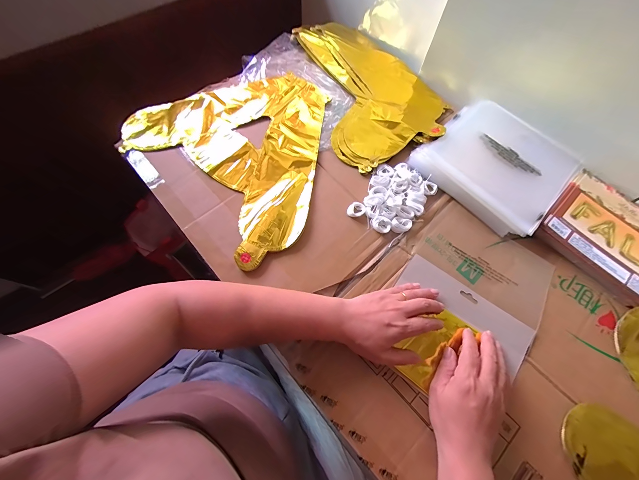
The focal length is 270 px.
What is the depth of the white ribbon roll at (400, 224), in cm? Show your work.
Edge pixels: (391, 224), (412, 224)
Real span ≈ 3.4 cm
Span in the image = 412 - 391 = 21 px
Distance = focal length × real span / span in the image = 270 × 3.4 / 21 = 43.7 cm
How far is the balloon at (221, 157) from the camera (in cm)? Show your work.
Edge pixels: (118, 150), (318, 150)
Real span ≈ 36.6 cm
Span in the image = 318 - 118 = 200 px
Distance = focal length × real span / span in the image = 270 × 36.6 / 200 = 49.4 cm
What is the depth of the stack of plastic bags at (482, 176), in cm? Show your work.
Edge pixels: (445, 123), (552, 205)
Real span ≈ 23.7 cm
Span in the image = √((552 - 445)² + (205 - 123)²) = 135 px
Distance = focal length × real span / span in the image = 270 × 23.7 / 135 = 47.4 cm
